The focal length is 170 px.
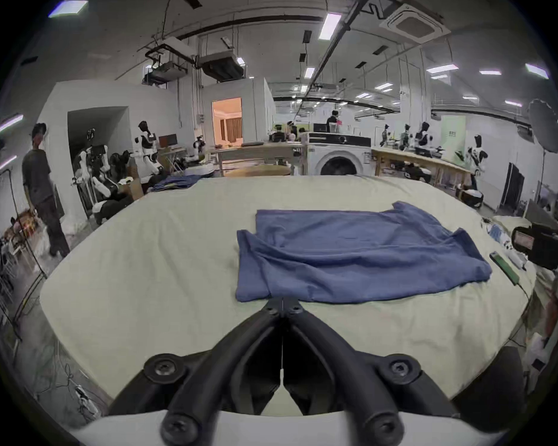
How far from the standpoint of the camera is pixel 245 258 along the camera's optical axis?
0.34m

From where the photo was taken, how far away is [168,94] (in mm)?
3758

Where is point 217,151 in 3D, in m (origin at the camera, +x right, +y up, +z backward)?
(-0.563, 0.653, -1.409)

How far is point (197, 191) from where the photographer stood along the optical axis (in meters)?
0.79

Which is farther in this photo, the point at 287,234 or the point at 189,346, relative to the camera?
the point at 287,234

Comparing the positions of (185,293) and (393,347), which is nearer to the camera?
(393,347)

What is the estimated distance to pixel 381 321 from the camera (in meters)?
0.21

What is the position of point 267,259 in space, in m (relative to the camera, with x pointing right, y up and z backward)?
(-0.023, -0.072, -0.326)

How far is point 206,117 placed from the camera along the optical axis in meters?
5.10

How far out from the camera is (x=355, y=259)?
30.5 cm

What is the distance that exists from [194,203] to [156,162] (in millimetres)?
3351

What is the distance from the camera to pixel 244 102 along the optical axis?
4985 millimetres

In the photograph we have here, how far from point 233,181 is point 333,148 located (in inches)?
35.09

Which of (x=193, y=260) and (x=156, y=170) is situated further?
(x=156, y=170)

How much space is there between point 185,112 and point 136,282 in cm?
632.9

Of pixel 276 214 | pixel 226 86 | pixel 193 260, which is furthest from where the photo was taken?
pixel 226 86

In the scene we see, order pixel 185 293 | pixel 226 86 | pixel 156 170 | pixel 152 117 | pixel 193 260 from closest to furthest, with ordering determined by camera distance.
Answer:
pixel 185 293
pixel 193 260
pixel 156 170
pixel 152 117
pixel 226 86

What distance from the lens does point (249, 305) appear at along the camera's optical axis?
252 millimetres

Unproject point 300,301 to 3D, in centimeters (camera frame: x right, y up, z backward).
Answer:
(3.4, -12.7, -25.6)

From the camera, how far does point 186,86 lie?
392.3 cm

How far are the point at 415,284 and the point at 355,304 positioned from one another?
14.0cm

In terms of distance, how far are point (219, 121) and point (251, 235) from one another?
6.83 m

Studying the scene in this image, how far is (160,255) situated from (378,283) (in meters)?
0.48
